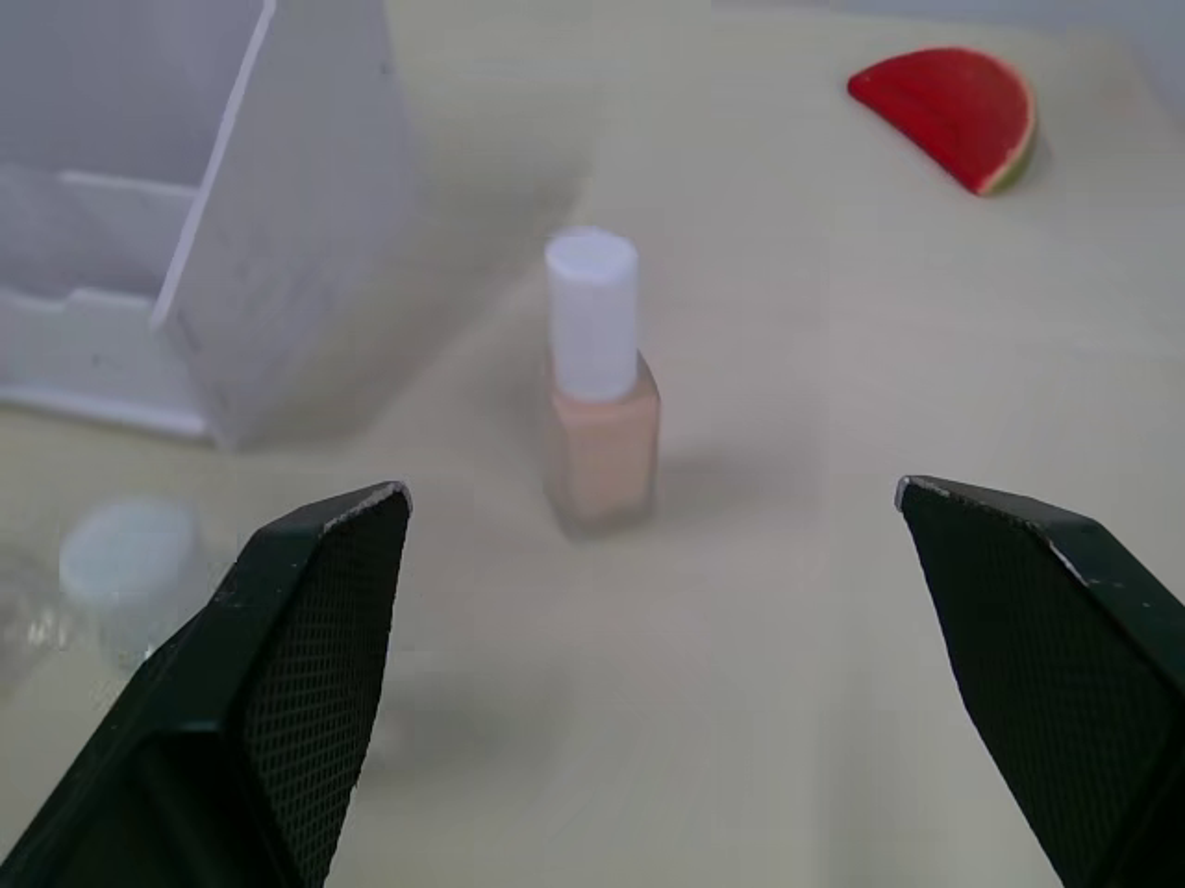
1. Does the tan bottle fit in 2 cm of space side to side? Yes or no?
no
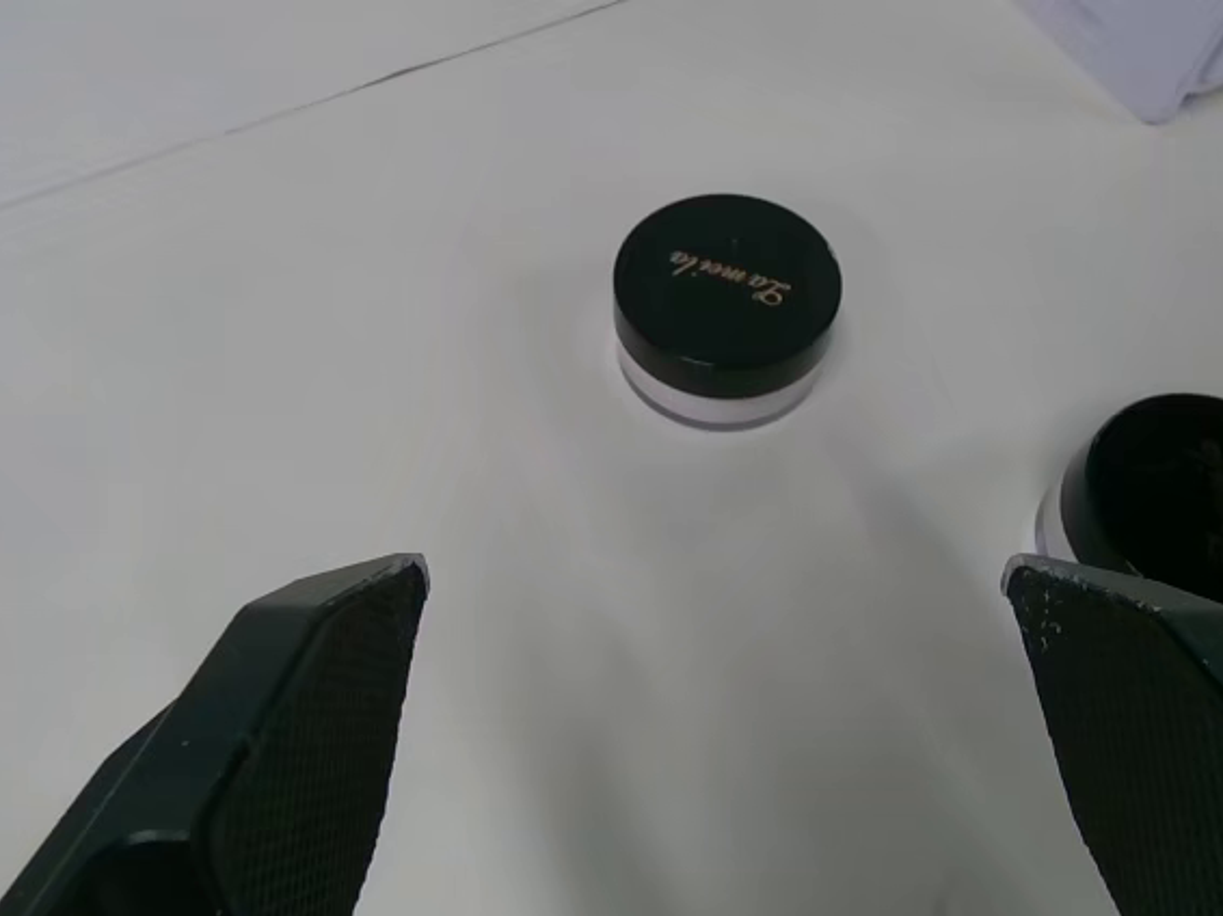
2. Does the compact @ <729, 281> fit in 2 cm of space side to side? Yes or no?
no
